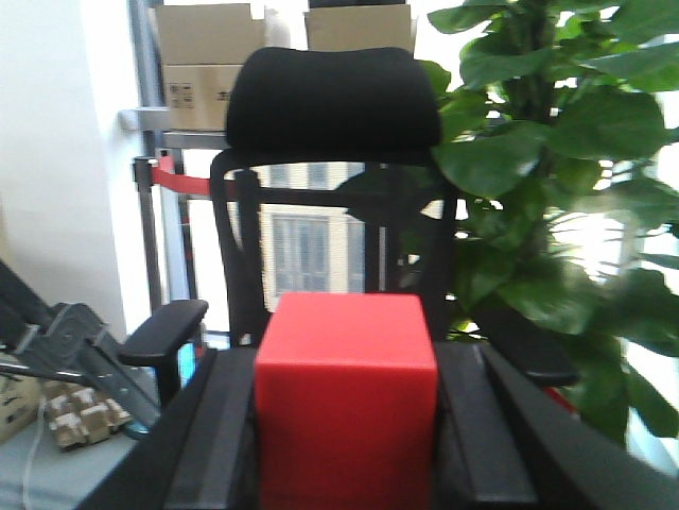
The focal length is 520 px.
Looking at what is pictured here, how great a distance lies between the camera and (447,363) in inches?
3.63

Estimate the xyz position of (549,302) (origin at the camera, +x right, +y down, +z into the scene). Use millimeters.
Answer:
(372, 116, 934)

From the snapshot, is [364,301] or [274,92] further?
[274,92]

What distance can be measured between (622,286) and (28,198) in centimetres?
173.0

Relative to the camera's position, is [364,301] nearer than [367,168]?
Yes

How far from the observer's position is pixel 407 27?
1165 millimetres

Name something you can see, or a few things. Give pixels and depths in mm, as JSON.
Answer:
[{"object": "magnetic block", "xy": [345, 398], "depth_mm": 86}]

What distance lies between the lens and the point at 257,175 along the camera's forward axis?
3.338 ft

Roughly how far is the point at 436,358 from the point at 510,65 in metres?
1.051

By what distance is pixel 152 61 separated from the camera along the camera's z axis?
180.5 cm

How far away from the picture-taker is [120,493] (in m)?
0.065

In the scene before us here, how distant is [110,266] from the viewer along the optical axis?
1.750m

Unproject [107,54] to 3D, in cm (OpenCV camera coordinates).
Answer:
(-72.4, -57.1, 164.8)

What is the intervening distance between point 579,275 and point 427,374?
978 millimetres

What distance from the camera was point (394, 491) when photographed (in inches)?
3.64

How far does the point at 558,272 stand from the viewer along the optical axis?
3.215ft

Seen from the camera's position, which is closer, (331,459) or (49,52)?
(331,459)

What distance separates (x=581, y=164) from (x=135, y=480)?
109.7 centimetres
